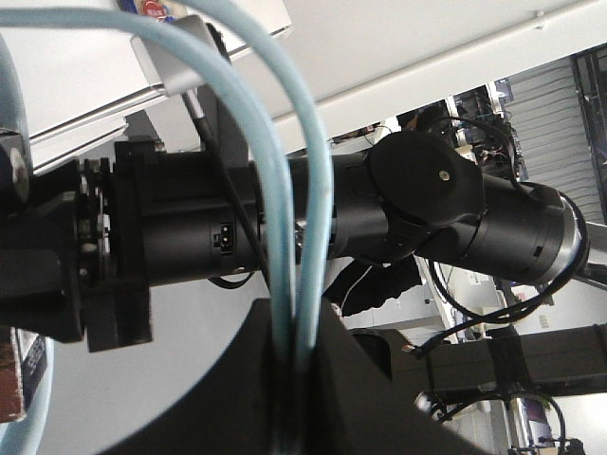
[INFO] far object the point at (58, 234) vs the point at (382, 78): The point at (382, 78)
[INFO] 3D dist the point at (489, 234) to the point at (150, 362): 1.331 m
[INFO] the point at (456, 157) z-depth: 0.278 m
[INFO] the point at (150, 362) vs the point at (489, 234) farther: The point at (150, 362)
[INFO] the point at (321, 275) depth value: 0.095 m
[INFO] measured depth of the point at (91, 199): 0.208 m
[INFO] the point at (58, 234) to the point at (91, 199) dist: 0.025 m
